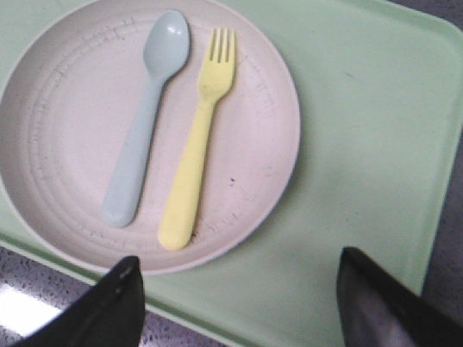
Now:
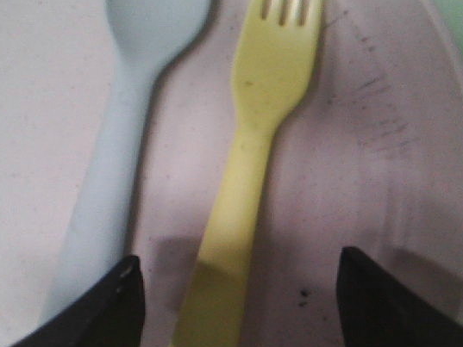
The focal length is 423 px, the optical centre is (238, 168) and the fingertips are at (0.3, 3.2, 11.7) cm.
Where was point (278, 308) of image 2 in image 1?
[220, 187]
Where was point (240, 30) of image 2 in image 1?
[201, 65]
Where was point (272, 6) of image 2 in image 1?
[214, 55]
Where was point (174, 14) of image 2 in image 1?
[172, 57]
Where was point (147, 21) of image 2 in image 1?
[160, 60]
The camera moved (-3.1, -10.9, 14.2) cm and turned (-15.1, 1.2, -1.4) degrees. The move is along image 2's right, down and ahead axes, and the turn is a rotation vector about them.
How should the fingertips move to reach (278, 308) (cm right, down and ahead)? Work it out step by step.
Same point in image 1: (220, 187)
Lens distortion: small
Without the rotation = (220, 187) rotated by (15.1, -1.2, 1.4) degrees = (211, 73)
Shift in y = 73 - 308 = -235 px
Pixels from centre = 73 - 168 = -95 px
Depth = (focal length * move down - pixels from centre * move ahead) / shift = (423 * (-10.9) - (-95) * 14.2) / (-235) = (-4610.7 - (-1349)) / (-235) = -3261.7 / (-235) = 13.9 cm
Right of the camera = (x - centre x) * depth / focal length = (278 - 238) * 13.9 / 423 = 1.3 cm
Down from the camera = (y - centre y) * depth / focal length = (308 - 168) * 13.9 / 423 = 4.6 cm
Offset = (right, down, depth) - fingertips = (1.3, 4.6, 13.9) - (0.3, 3.2, 11.7) = (1.0, 1.4, 2.2) cm
Between the fingers? no
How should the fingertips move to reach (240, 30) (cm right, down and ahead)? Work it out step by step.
Same point in image 1: (201, 65)
Lens distortion: small
Without the rotation = (201, 65) rotated by (15.1, -1.2, 1.4) degrees = (192, -66)
Shift in y = -66 - 30 = -96 px
Pixels from centre = -66 - 168 = -234 px
Depth = (focal length * move down - pixels from centre * move ahead) / shift = (423 * (-10.9) - (-234) * 14.2) / (-96) = (-4610.7 - (-3322.8)) / (-96) = -1287.9 / (-96) = 13.4 cm
Right of the camera = (x - centre x) * depth / focal length = (240 - 238) * 13.4 / 423 = 0.1 cm
Down from the camera = (y - centre y) * depth / focal length = (30 - 168) * 13.4 / 423 = -4.4 cm
Offset = (right, down, depth) - fingertips = (0.1, -4.4, 13.4) - (0.3, 3.2, 11.7) = (-0.2, -7.6, 1.7) cm
Between the fingers? no
